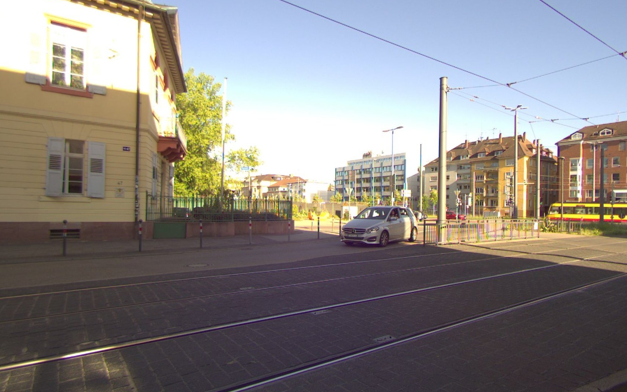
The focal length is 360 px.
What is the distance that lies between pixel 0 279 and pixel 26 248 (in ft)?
15.3

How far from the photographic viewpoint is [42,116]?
1288 centimetres

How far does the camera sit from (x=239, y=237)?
14878 mm

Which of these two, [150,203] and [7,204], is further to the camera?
[150,203]

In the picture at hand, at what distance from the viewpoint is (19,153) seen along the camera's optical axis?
12.5 metres

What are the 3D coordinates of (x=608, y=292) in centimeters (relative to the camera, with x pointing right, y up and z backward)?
(497, -157, -600)

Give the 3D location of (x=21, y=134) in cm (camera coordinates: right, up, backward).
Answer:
(-1013, 206, -1255)

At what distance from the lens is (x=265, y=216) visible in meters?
18.3

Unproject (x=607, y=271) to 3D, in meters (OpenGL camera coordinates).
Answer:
(6.73, -1.66, -8.19)

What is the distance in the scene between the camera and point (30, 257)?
9.43 meters

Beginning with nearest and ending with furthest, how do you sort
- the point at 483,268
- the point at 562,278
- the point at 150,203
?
the point at 562,278 → the point at 483,268 → the point at 150,203

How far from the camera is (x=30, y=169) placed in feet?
41.7

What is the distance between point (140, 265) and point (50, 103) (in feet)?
27.8

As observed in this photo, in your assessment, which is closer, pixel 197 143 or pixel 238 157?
pixel 197 143

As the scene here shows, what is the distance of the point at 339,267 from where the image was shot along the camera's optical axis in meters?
8.07

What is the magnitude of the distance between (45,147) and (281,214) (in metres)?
10.3

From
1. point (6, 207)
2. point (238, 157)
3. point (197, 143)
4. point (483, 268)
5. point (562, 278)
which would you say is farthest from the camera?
point (238, 157)

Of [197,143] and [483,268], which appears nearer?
[483,268]

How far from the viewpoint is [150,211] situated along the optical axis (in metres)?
15.6

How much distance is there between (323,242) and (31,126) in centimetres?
1109

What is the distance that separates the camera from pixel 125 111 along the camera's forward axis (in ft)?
46.9

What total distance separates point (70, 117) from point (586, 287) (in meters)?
16.0

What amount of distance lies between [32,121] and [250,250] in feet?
29.5
